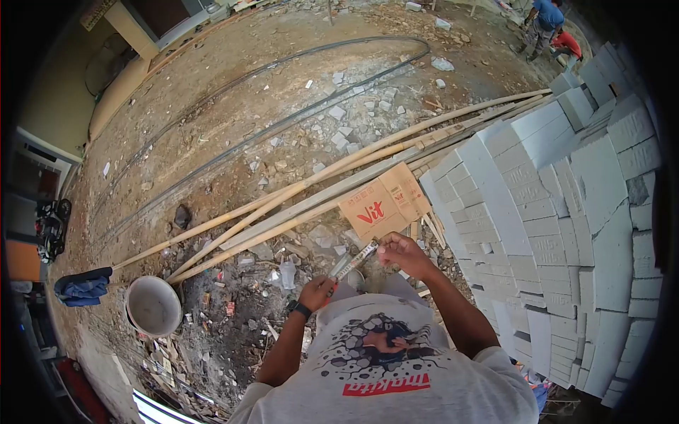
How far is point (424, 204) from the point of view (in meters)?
1.52

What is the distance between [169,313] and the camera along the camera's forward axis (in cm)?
115.3

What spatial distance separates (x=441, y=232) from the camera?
4.910ft

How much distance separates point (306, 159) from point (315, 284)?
1327mm

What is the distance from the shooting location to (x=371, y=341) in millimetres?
324

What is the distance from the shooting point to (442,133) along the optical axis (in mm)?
1505

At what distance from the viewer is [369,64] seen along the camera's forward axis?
179.0cm

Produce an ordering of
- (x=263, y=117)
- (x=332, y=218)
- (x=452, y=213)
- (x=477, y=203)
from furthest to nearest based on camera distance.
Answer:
(x=263, y=117)
(x=332, y=218)
(x=452, y=213)
(x=477, y=203)

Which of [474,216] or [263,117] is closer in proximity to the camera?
[474,216]

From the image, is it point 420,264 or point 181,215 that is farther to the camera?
point 181,215

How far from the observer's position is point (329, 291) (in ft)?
1.87

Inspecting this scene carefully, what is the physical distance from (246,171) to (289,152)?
0.41m

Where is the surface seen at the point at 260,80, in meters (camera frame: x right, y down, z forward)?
(-0.836, -1.437, 1.858)

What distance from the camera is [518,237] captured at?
2.422 feet

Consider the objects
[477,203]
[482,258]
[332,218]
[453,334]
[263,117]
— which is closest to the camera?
[453,334]

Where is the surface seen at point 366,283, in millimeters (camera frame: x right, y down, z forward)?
(173, 435, 1352)

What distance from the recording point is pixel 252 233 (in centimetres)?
151.8

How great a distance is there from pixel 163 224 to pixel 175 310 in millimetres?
971

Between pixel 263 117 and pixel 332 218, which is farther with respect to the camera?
pixel 263 117

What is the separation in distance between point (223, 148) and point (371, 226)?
1.53 m

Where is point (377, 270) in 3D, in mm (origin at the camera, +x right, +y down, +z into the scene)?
(256, 363, 1423)

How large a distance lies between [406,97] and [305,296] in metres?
1.90

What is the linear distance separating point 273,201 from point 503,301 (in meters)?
1.77
